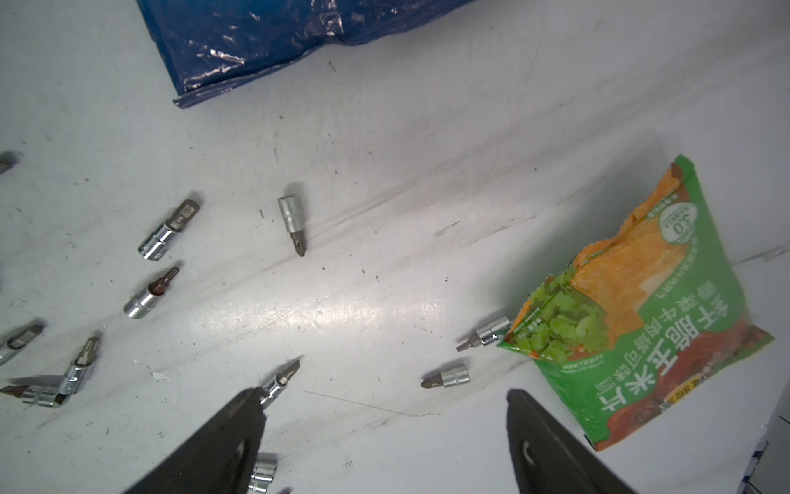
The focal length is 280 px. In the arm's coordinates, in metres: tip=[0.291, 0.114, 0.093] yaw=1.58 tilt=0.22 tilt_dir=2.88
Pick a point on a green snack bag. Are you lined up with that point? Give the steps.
Green snack bag: at (641, 320)
Spot straight below the gripper: (379, 299)
Offset right in the image ≈ 0.149 m
Offset up in the image ≈ -0.003 m
Image right, in the arm's axes = (cos(yaw), sin(yaw)) = (cos(1.58), sin(1.58)) = (-0.009, 1.000)
Image up, in the arm's axes = (-sin(yaw), cos(yaw)) = (-1.000, -0.009)
Move = offset right × image right + offset up × image up = 0.149 × (-0.009, 1.000) + (-0.003) × (-1.000, -0.009) = (0.002, 0.149) m
Target = tip + move = (0.291, 0.114) + (0.002, 0.149) = (0.293, 0.263) m
Length of the move = √(0.002² + 0.149²) = 0.149 m
Lined up (within 0.02 m)? 0.149 ≥ 0.02, so no
